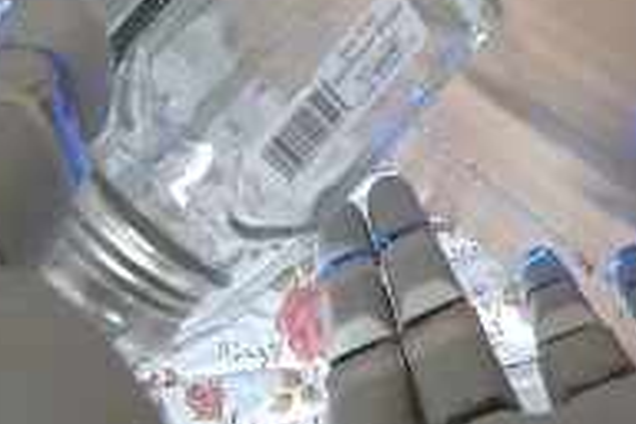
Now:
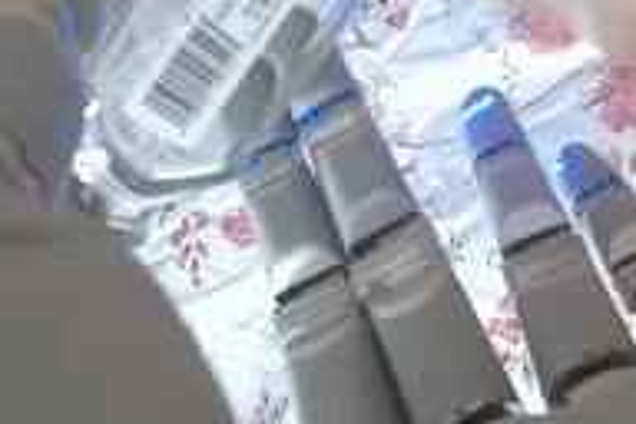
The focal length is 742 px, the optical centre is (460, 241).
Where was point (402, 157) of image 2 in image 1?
hidden
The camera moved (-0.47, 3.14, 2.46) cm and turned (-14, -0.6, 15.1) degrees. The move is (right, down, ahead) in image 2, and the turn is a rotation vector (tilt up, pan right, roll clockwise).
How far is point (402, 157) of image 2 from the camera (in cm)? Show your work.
In image 1: hidden, so can't triangulate
Estimated depth ≈ 61.6 cm
